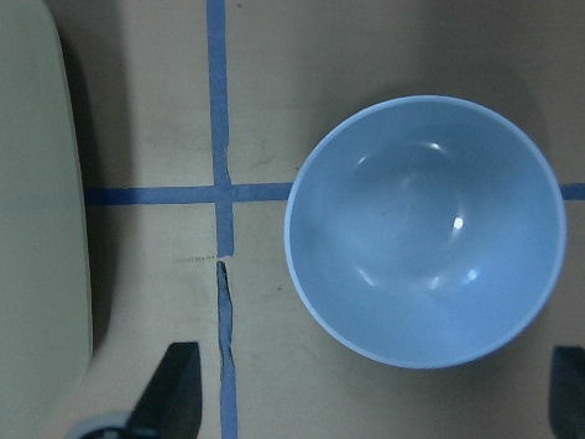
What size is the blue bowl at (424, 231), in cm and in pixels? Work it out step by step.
Physical span: about 13.7 cm
Edges: (285, 231), (564, 231)
Span in pixels = 564 - 285 = 279 px
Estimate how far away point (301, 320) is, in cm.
35.0
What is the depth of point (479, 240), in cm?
32.4
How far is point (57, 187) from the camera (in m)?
0.299
